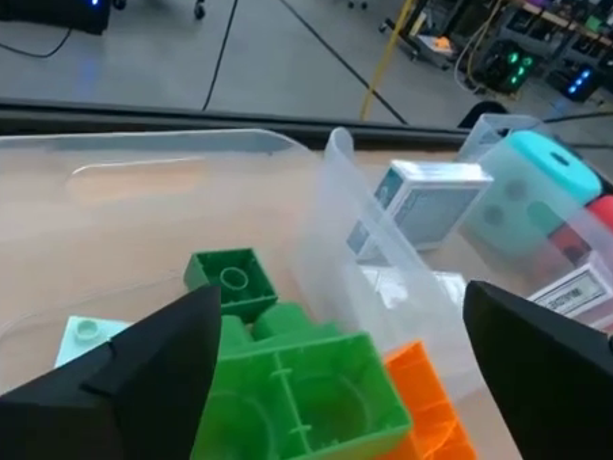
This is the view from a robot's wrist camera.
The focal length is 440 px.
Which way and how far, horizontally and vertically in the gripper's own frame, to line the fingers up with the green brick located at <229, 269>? You'd move 4.4 cm to the left and 3.7 cm down.
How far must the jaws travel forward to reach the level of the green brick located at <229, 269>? Looks like 9.0 cm.
